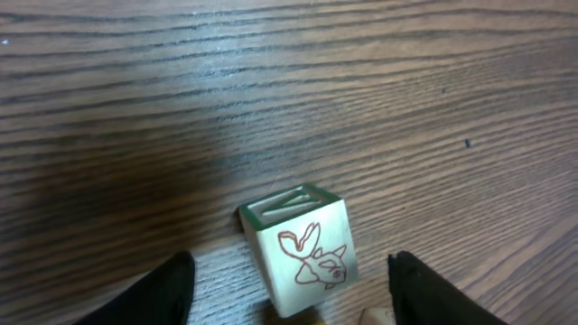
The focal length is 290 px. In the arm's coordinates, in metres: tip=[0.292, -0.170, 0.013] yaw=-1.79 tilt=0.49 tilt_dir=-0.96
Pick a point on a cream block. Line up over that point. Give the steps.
Cream block: at (302, 257)
Spot straight below the gripper: (286, 266)
Offset right in the picture ≈ 0.003 m
Offset up in the picture ≈ 0.005 m
Picture right, in the arm's axes = (cos(yaw), sin(yaw)) = (cos(-1.79), sin(-1.79)) = (-0.217, -0.976)
Picture up, in the arm's axes = (-sin(yaw), cos(yaw)) = (0.976, -0.217)
Move = offset right × picture right + offset up × picture up = 0.003 × (-0.217, -0.976) + 0.005 × (0.976, -0.217) = (0.004, -0.004) m
Target = tip + move = (0.292, -0.170) + (0.004, -0.004) = (0.296, -0.174) m
Length of the move = √(0.004² + (-0.004)²) = 0.006 m
Already lined up (within 0.02 m)? 0.006 < 0.02, so yes
